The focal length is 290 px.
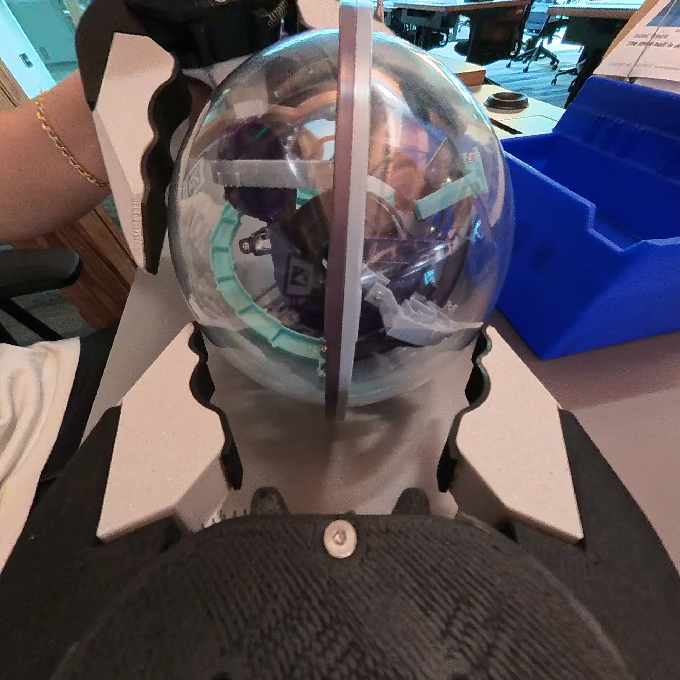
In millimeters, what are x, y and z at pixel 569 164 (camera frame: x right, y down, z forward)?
(273, -209, 340)

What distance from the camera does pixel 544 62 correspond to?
4111 mm

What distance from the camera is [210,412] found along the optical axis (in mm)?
78

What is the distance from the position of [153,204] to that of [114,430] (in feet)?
0.264

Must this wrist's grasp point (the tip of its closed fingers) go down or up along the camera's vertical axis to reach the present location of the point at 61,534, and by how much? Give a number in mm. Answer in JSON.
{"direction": "down", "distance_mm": 51}

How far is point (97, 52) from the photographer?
114 mm

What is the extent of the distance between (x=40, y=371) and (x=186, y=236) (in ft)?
1.030

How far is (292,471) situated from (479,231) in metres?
0.150

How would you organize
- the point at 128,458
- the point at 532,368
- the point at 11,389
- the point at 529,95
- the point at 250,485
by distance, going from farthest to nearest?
1. the point at 529,95
2. the point at 11,389
3. the point at 532,368
4. the point at 250,485
5. the point at 128,458

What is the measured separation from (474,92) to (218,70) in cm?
82.4

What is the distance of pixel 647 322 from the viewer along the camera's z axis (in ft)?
0.609

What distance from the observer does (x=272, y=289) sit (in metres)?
0.089

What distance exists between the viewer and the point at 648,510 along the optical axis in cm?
14.5

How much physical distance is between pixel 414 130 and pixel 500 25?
13.117 feet

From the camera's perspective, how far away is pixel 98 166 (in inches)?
9.26

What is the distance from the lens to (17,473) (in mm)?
223

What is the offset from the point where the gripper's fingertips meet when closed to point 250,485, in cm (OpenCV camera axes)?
(-5.0, 9.5, 0.6)

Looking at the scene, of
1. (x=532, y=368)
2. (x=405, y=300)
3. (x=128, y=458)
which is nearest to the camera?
(x=128, y=458)

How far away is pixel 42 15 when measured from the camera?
11.187 ft

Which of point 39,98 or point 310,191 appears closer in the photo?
point 310,191

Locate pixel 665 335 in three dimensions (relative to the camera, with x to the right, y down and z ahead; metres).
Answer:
(0.243, -0.004, 0.213)

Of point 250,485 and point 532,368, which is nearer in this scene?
point 250,485

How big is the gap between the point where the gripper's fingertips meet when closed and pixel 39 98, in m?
0.283

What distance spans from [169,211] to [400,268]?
0.087 metres

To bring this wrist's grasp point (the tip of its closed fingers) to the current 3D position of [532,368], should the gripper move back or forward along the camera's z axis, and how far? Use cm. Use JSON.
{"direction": "forward", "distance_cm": 4.8}

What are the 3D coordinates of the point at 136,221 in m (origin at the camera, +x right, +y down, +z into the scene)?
(-0.073, -0.042, 0.101)

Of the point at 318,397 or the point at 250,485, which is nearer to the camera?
the point at 318,397
